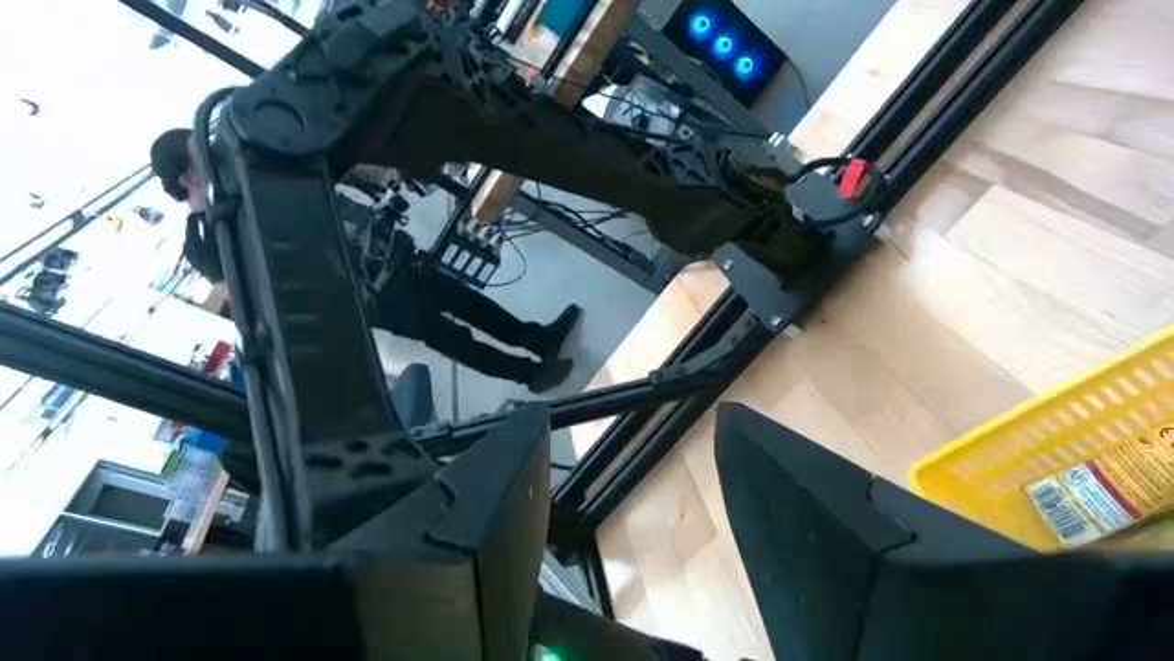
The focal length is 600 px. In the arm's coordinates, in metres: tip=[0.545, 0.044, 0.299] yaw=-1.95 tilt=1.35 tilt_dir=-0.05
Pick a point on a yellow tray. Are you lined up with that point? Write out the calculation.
Yellow tray: pixel (1110, 404)
Where the gripper would land if lowered straight down: below the image
Gap right in the image ~ 0.033 m
Gap up in the image ~ 0.111 m
Image right, in the arm's axes = (cos(yaw), sin(yaw)) = (cos(-1.95), sin(-1.95)) = (-0.370, -0.929)
Image up, in the arm's axes = (-sin(yaw), cos(yaw)) = (0.929, -0.370)
Move = gap right * image right + gap up * image up = 0.033 * (-0.370, -0.929) + 0.111 * (0.929, -0.370) = (0.091, -0.072) m
Goal = tip + move = (0.545, 0.044) + (0.091, -0.072) = (0.636, -0.028) m
Length of the move = sqrt(0.091**2 + (-0.072)**2) = 0.116 m
Lined up (within 0.02 m)? 0.116 >= 0.02, so no
